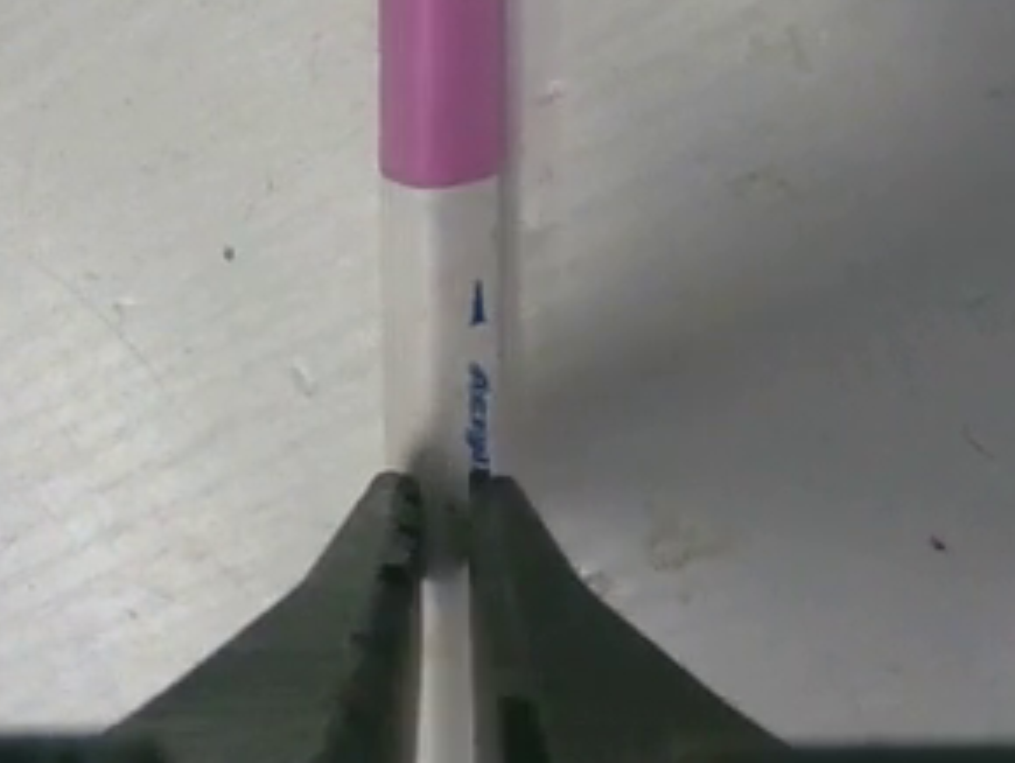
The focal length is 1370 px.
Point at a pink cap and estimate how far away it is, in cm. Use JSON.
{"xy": [442, 33], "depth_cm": 13.7}
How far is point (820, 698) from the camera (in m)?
0.15
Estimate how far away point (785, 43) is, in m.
0.13
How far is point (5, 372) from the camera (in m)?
0.18
